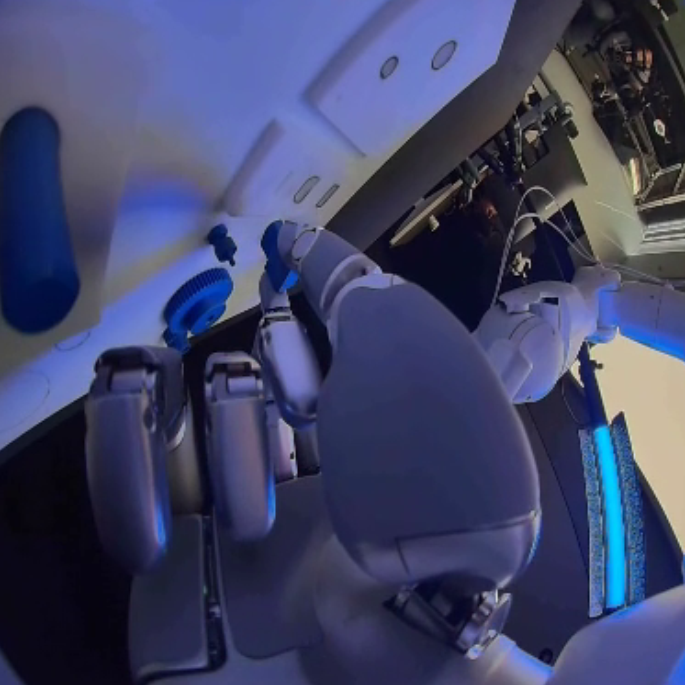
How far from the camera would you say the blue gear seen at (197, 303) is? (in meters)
0.169 m
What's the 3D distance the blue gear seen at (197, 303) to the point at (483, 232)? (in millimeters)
2271 mm
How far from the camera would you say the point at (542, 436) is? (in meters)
1.587 m
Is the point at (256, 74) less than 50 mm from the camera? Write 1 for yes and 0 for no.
0
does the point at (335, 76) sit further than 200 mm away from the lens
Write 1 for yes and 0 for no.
0
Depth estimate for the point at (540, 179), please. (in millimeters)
940 mm
